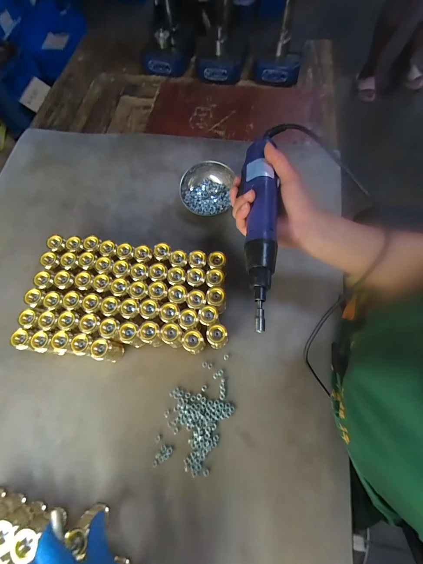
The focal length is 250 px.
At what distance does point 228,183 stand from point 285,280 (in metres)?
0.23

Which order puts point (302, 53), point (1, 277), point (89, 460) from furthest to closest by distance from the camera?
point (302, 53), point (1, 277), point (89, 460)

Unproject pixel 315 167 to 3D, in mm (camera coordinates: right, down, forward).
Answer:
(223, -246, 544)

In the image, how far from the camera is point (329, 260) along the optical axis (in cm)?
32.2

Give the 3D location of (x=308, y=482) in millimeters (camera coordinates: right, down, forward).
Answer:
(139, 288, 362)

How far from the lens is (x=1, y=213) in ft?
1.75

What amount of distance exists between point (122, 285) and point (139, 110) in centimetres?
51.9

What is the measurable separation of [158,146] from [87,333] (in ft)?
1.41

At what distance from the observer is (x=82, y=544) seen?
0.30 metres

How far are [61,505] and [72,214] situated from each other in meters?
0.50

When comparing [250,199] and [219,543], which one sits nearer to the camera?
[250,199]

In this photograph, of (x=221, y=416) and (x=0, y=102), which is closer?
(x=221, y=416)

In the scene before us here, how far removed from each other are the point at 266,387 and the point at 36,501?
14.59 inches

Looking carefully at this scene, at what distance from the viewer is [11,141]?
47.61 inches

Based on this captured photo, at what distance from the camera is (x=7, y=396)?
411 millimetres

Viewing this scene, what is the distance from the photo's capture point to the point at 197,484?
36.1 centimetres

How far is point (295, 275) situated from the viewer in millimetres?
450

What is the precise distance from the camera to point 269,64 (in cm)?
65.8

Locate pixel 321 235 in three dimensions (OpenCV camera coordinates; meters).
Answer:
(0.134, -0.057, 0.306)

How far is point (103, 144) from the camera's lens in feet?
1.94

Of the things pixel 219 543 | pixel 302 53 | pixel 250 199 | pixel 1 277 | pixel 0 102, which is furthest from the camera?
pixel 0 102

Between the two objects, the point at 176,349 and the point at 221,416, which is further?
the point at 176,349

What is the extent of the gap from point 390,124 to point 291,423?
151.0 centimetres
